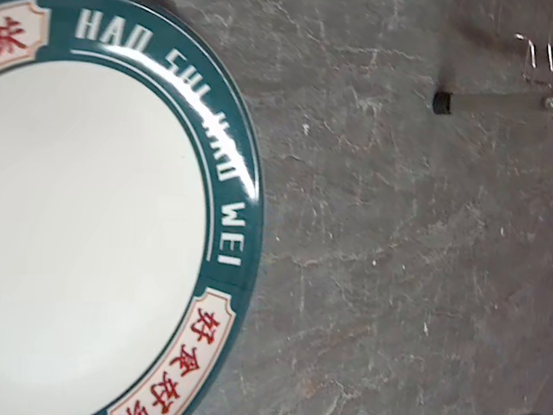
Query: Say which is more distant from the camera: the point at (281, 322) or the point at (129, 108). Answer in JSON.
Result: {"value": "point at (281, 322)"}
Query: Please estimate how far the point at (281, 322) lies from the point at (433, 374). [millimeters] Answer in JSON.
Result: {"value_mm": 199}
Query: Is it the point at (433, 374) or the point at (23, 413) that's closer to the camera? Answer in JSON.
Result: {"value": "point at (23, 413)"}
Query: How far do you reckon the point at (23, 413) is from the point at (129, 108)? [millimeters] Answer in JSON.
Result: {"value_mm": 113}
Query: Say how far the point at (47, 332) is from the point at (51, 60). [millimeters] Answer in JSON.
Result: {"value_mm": 94}
Query: If I'm looking through this camera, how far away is the point at (47, 332)? [millimeters] Answer in JSON.
Result: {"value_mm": 211}
